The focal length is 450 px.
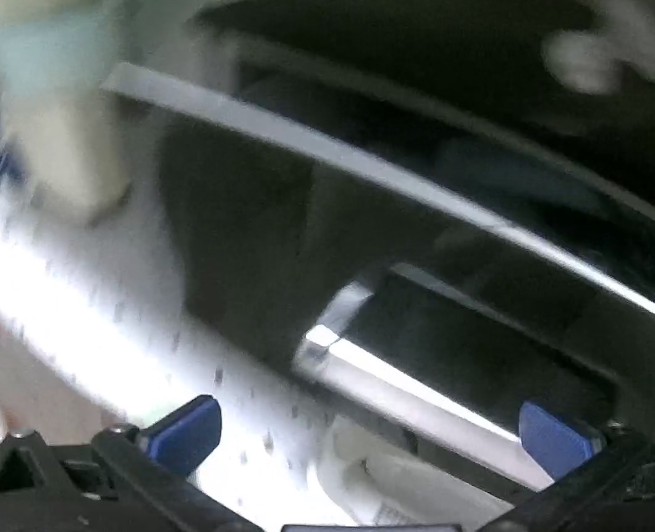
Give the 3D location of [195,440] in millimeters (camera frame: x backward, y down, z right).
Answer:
(-111, 45, -35)

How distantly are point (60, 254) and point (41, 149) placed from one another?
249 millimetres

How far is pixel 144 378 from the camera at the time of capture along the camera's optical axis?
716 mm

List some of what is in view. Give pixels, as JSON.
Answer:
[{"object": "handle", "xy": [406, 382]}]

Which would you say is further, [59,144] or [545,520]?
[59,144]

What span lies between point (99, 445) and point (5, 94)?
0.802 m

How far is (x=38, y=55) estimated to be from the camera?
0.527m

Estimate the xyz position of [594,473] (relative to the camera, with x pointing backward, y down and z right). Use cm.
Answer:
(-6.4, 3.6, 4.6)

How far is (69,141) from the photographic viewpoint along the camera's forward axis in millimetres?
739

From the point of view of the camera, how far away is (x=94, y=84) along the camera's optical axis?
2.056 ft

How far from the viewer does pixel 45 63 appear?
0.544 m

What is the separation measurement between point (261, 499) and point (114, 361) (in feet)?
1.142

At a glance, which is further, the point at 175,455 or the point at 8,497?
the point at 175,455

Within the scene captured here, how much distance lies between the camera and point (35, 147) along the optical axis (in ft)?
2.392

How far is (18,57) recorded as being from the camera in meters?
0.521

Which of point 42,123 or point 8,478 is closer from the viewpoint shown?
point 8,478

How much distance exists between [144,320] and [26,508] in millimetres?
792

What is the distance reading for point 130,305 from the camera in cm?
81.3
